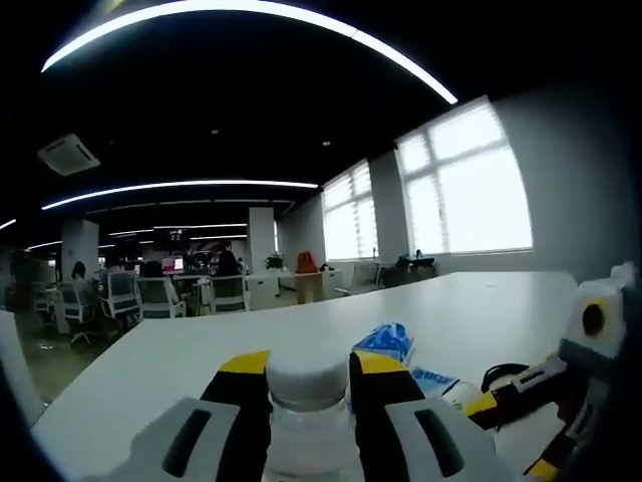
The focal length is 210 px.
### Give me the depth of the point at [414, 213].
9.7 ft

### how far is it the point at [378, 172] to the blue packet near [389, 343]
12.5 ft

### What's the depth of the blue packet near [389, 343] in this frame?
1.1 ft

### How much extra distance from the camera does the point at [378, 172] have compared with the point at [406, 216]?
1.8 ft

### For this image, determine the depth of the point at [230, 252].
9.2 ft

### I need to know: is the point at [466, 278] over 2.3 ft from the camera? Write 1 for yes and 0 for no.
1

